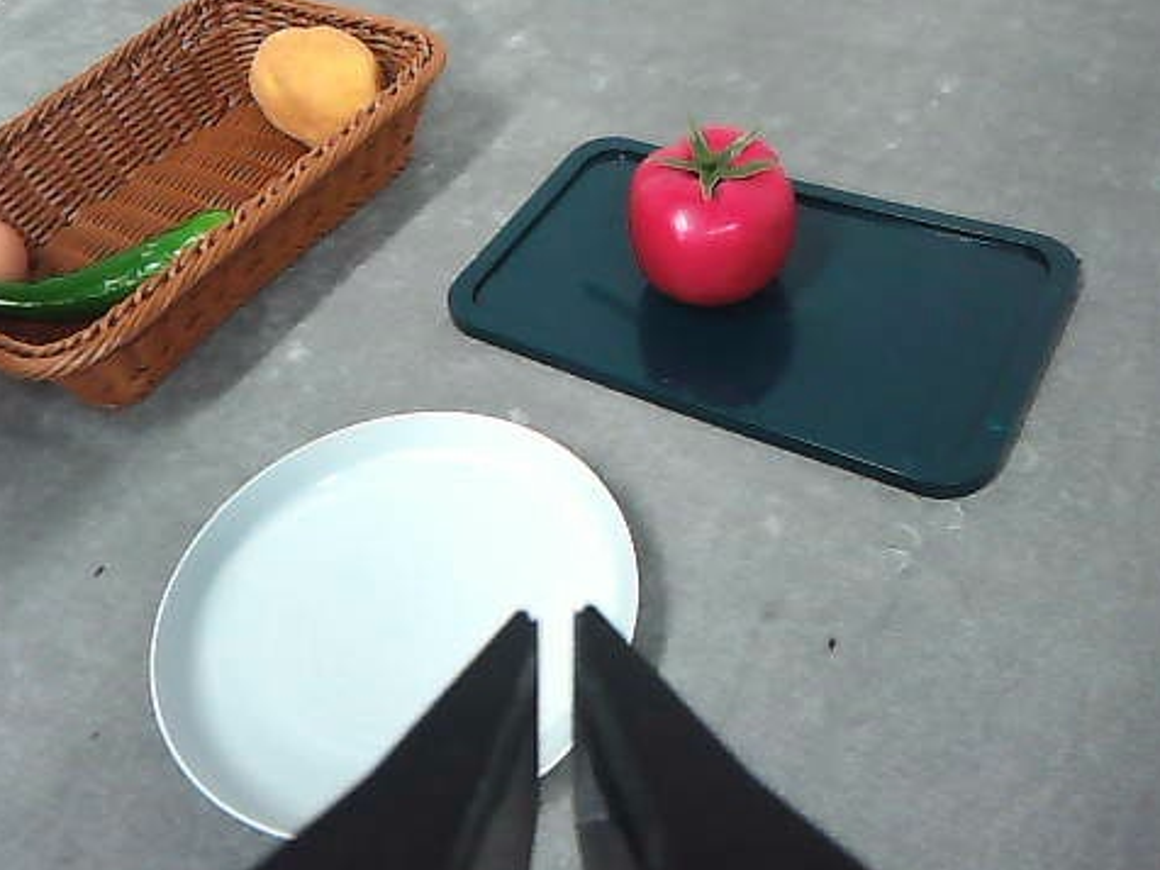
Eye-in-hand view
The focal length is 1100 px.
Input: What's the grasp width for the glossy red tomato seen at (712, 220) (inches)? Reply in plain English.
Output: From the image, the width of the glossy red tomato seen at (712, 220) is estimated at 3.0 in.
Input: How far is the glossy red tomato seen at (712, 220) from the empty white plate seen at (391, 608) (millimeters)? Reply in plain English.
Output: The real-world distance between the glossy red tomato seen at (712, 220) and the empty white plate seen at (391, 608) is approximately 208 mm.
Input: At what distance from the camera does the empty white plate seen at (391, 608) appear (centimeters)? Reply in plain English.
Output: Measured from the camera, the empty white plate seen at (391, 608) is 42.7 cm away.
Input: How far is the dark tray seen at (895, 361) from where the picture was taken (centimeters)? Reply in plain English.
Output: The dark tray seen at (895, 361) has a depth from the camera of 47.9 cm.
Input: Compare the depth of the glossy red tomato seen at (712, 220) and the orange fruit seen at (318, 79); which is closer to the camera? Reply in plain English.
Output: The nearer to the camera, of the glossy red tomato seen at (712, 220) and the orange fruit seen at (318, 79), is the glossy red tomato.
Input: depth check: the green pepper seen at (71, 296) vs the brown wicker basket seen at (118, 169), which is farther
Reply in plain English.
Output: Of the pair the green pepper seen at (71, 296) and the brown wicker basket seen at (118, 169), the one farther out is the brown wicker basket.
